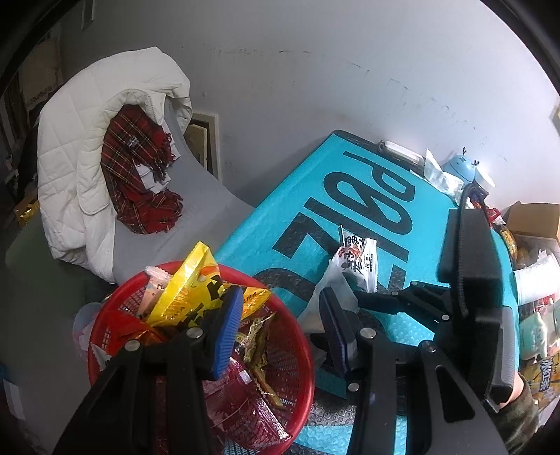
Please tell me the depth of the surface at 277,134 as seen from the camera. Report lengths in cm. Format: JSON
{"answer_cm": 64.6}
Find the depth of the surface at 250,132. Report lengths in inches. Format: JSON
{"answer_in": 27.0}
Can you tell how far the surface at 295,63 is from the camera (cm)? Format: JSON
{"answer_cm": 44.4}
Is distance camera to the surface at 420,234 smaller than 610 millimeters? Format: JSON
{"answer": true}
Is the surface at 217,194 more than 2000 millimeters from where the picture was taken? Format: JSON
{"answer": false}
